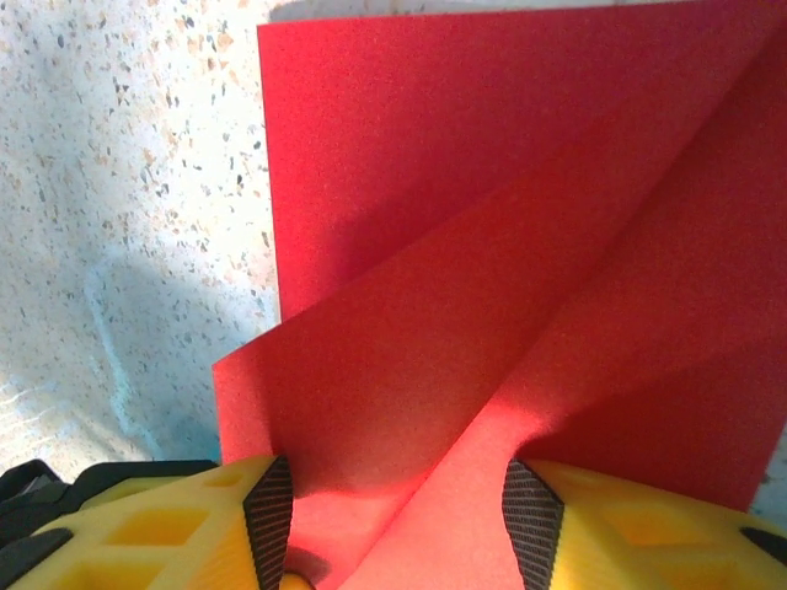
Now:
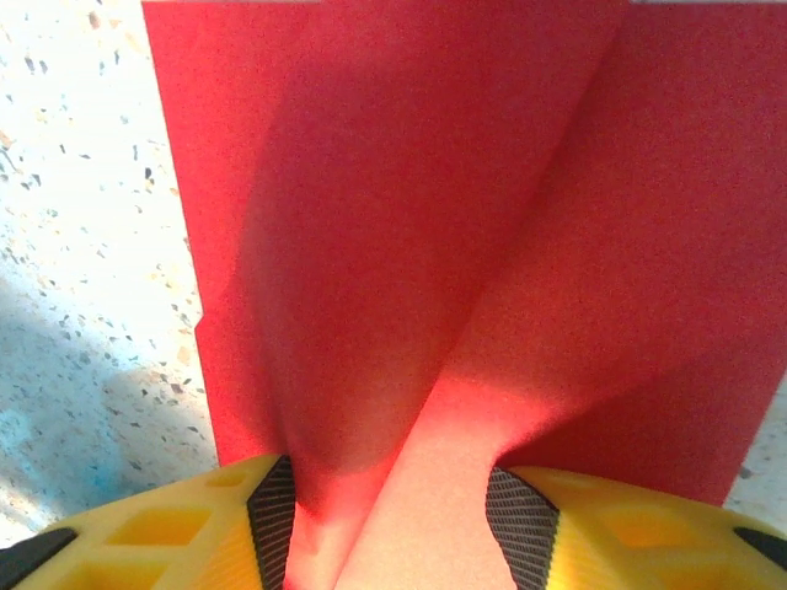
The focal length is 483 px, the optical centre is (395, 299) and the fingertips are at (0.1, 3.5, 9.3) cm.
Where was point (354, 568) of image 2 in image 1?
[383, 551]
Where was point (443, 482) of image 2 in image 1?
[465, 467]
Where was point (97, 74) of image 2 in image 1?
[210, 103]
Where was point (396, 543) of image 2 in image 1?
[421, 528]
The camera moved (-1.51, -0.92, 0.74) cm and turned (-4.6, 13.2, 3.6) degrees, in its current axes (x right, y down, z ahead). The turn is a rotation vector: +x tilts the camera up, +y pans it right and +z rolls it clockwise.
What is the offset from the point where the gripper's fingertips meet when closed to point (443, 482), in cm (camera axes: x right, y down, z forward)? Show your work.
Same point in image 1: (465, 467)
Lens distortion: small
Corrected for the turn = (465, 467) rotated by (4.6, -13.2, -3.6) degrees = (362, 422)
Parallax in x = 362 − 443 = -81 px
Pixels from centre = 362 − 395 = -33 px
Depth = (focal length × move right − pixels from centre × move ahead) ÷ parallax = (483 × (-1.51) − (-33) × 0.74) ÷ (-81) = (-729.33 − (-24.42)) ÷ (-81) = -704.91 ÷ (-81) = 8.7 cm
Right of the camera = (x − centre x) × depth ÷ focal length = (443 − 395) × 8.7 ÷ 483 = 0.9 cm
Down from the camera = (y − centre y) × depth ÷ focal length = (482 − 299) × 8.7 ÷ 483 = 3.3 cm
Offset = (right, down, depth) − fingertips = (0.9, 3.3, 8.7) − (0.1, 3.5, 9.3) = (0.8, -0.2, -0.6) cm
Would the fingertips close on that exact spot? yes
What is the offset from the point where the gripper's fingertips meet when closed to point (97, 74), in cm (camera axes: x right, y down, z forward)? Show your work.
Same point in image 1: (210, 103)
Lens distortion: small
Corrected for the turn = (210, 103) rotated by (4.6, -13.2, -3.6) degrees = (40, 44)
Parallax in x = 40 − 97 = -57 px
Pixels from centre = 40 − 395 = -355 px
Depth = (focal length × move right − pixels from centre × move ahead) ÷ parallax = (483 × (-1.51) − (-355) × 0.74) ÷ (-57) = (-729.33 − (-262.7)) ÷ (-57) = -466.63 ÷ (-57) = 8.2 cm
Right of the camera = (x − centre x) × depth ÷ focal length = (97 − 395) × 8.2 ÷ 483 = -5.1 cm
Down from the camera = (y − centre y) × depth ÷ focal length = (74 − 299) × 8.2 ÷ 483 = -3.8 cm
Offset = (right, down, depth) − fingertips = (-5.1, -3.8, 8.2) − (0.1, 3.5, 9.3) = (-5.2, -7.3, -1.1) cm
Would the fingertips close on that exact spot? no
